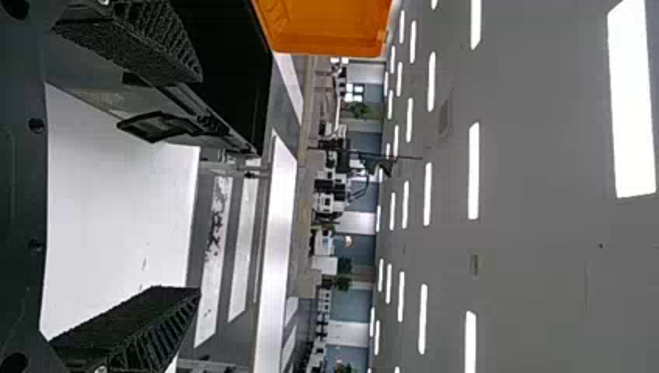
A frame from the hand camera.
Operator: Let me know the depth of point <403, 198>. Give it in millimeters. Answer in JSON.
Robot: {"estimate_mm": 9237}
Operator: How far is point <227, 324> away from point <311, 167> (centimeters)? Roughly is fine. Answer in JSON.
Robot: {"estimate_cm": 435}
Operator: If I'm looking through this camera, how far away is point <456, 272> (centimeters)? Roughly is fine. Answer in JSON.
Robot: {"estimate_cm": 486}
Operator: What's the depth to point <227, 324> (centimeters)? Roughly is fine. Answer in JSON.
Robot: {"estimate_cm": 317}
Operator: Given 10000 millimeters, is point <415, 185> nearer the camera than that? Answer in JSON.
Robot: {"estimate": true}
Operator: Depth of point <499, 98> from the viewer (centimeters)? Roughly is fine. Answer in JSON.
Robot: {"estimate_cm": 390}
